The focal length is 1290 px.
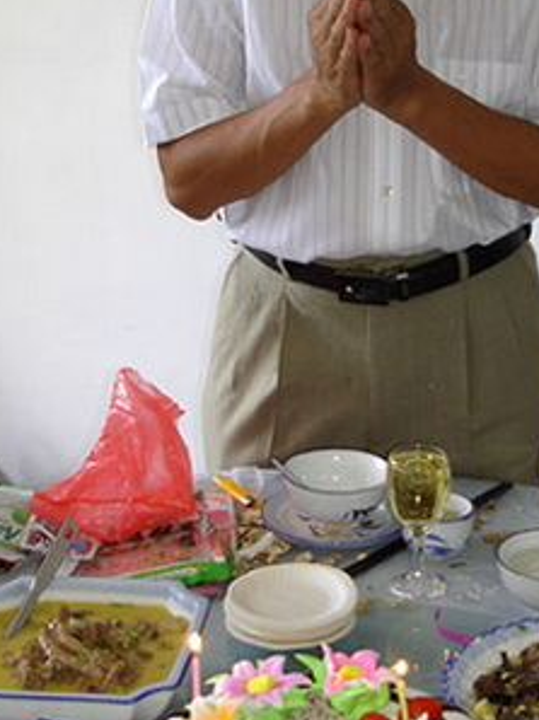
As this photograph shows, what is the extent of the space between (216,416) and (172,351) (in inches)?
58.9

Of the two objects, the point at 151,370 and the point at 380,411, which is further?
the point at 151,370

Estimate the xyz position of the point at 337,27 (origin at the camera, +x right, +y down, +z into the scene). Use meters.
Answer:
(0.10, -0.48, 1.86)

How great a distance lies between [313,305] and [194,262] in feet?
5.05

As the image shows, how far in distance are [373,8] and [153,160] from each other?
75.6 inches

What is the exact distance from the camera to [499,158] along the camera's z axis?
6.54 ft

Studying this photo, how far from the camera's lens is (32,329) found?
4161mm

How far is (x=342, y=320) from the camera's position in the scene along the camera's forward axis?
221 centimetres

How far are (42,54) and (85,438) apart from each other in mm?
1192

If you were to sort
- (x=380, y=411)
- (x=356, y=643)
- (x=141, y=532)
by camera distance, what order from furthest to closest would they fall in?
1. (x=380, y=411)
2. (x=141, y=532)
3. (x=356, y=643)

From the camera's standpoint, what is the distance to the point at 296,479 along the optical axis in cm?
193

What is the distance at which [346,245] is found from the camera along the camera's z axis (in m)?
2.16

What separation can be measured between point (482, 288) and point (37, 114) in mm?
2036

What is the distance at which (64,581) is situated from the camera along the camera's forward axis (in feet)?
5.43

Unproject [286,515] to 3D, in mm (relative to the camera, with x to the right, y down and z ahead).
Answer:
(26, 233, 1931)

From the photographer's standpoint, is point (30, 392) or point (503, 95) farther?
point (30, 392)

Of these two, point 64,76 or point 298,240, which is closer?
point 298,240

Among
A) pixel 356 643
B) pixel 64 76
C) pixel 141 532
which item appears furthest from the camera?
pixel 64 76

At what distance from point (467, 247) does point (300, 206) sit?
0.29m

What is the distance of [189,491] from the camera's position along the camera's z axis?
76.8 inches

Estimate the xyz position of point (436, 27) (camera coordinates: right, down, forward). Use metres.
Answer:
(0.28, -0.55, 2.15)

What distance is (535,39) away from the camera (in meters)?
2.13

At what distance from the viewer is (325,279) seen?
221 centimetres
